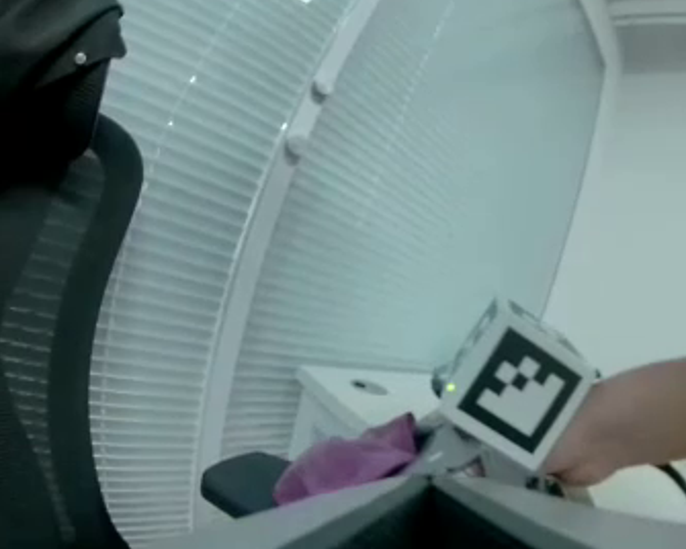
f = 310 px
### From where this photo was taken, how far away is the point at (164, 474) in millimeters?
Roughly 440 millimetres

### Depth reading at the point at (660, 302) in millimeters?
Roughly 809 millimetres

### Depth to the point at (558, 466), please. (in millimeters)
Roughly 128 millimetres

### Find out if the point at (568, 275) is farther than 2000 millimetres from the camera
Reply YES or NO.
NO

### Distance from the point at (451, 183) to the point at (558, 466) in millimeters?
Roughly 672 millimetres

